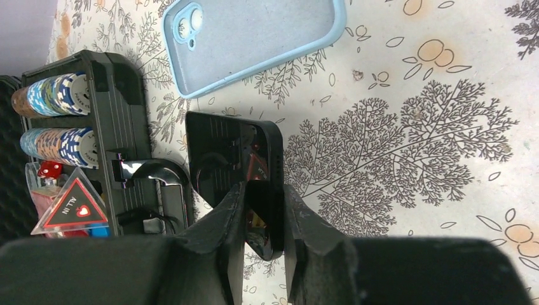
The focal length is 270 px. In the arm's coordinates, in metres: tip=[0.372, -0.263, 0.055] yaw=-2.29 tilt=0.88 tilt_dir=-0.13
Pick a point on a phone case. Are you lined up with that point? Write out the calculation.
Phone case: at (234, 37)
Spot straight below the gripper: (305, 172)
Gap right in the image ~ -0.057 m
Gap up in the image ~ 0.094 m
Image right, in the arm's axes = (cos(yaw), sin(yaw)) = (cos(-2.29), sin(-2.29)) = (-0.659, -0.752)
Image up, in the arm's axes = (-sin(yaw), cos(yaw)) = (0.752, -0.659)
Move = gap right * image right + gap up * image up = -0.057 * (-0.659, -0.752) + 0.094 * (0.752, -0.659) = (0.108, -0.019) m
Goal = tip + move = (0.372, -0.263) + (0.108, -0.019) = (0.480, -0.282) m
Distance to move = sqrt(0.108**2 + (-0.019)**2) = 0.110 m
Lined up (within 0.02 m)? 0.110 >= 0.02, so no
